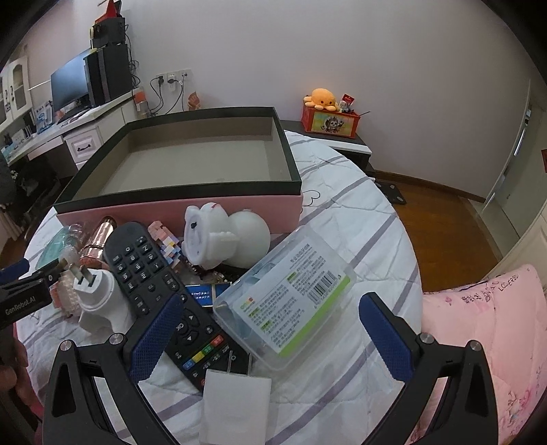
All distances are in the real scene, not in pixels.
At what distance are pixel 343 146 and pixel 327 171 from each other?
94.5 centimetres

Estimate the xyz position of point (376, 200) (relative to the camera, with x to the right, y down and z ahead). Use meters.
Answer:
(0.142, -0.045, 0.253)

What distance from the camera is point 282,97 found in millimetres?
1161

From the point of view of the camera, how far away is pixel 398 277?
0.579 feet

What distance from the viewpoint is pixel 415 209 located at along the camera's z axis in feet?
4.582

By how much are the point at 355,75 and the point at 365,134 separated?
471mm

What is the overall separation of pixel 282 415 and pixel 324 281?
0.323ft

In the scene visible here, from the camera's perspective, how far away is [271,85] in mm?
1092

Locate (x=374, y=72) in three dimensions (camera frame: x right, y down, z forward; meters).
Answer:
(0.702, -1.080, 0.962)

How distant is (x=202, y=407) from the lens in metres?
0.101

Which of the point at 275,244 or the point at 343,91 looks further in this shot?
the point at 343,91

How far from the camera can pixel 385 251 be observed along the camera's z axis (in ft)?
0.645

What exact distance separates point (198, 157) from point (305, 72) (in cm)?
120.1

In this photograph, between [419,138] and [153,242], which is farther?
[419,138]

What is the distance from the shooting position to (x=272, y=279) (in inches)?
5.04

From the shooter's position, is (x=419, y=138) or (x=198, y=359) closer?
(x=198, y=359)

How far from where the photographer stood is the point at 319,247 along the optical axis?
144 mm

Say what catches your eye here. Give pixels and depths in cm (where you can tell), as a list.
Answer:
- clear plastic box (284, 294)
- empty pink tray (178, 209): 17.7 cm
